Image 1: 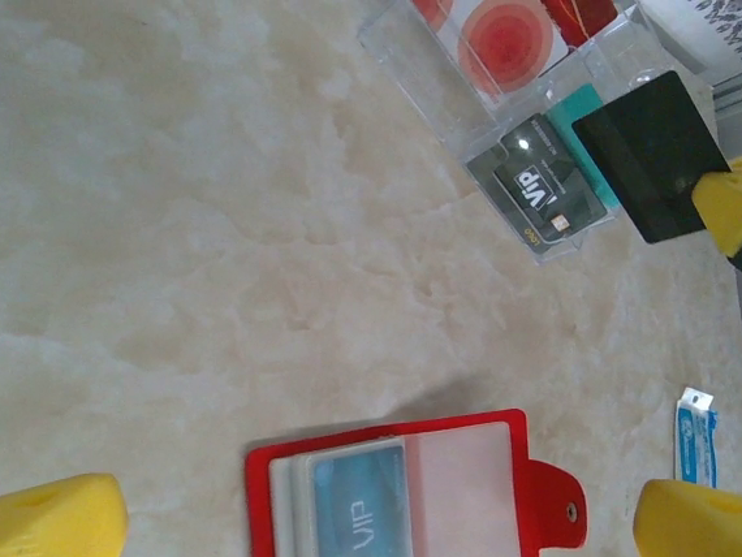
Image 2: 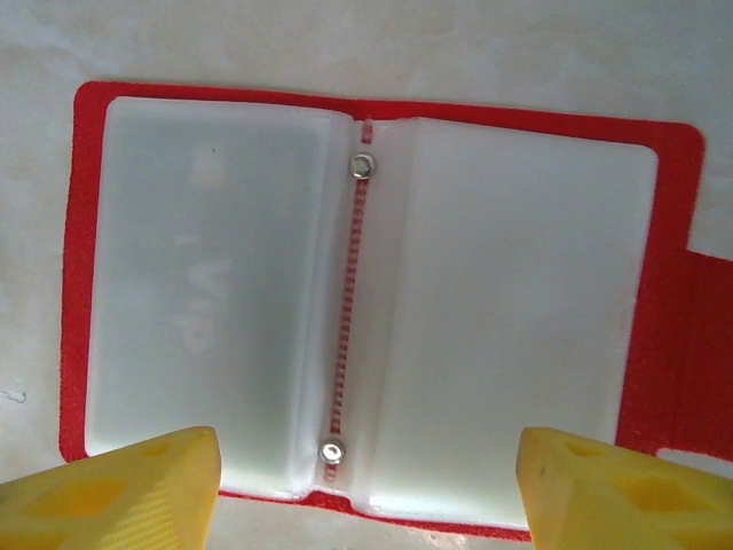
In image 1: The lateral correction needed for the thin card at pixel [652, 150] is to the right.
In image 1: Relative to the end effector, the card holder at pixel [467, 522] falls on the right.
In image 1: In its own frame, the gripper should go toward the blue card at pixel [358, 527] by 0.9 cm left and 11.8 cm down.
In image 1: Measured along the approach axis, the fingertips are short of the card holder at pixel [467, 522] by 12.8 cm.
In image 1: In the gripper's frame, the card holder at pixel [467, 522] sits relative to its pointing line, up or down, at 14.7 cm down.
